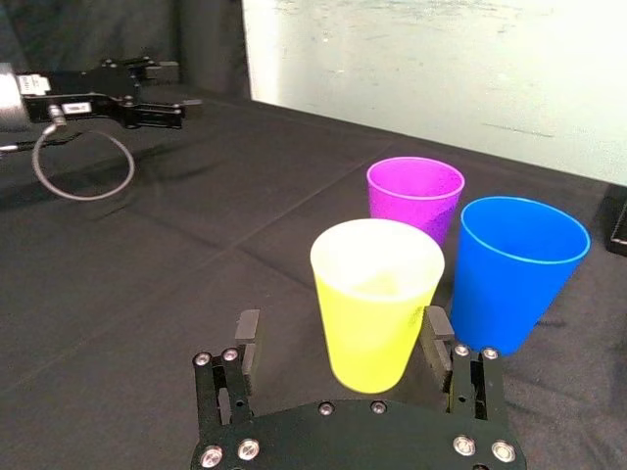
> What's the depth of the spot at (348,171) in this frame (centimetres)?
45.6 cm
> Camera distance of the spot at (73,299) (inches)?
11.1 in
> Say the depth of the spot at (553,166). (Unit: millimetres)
684 mm
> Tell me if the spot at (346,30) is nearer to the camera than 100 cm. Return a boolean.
true
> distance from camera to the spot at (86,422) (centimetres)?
20.3 cm
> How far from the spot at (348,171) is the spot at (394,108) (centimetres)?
45.5 cm
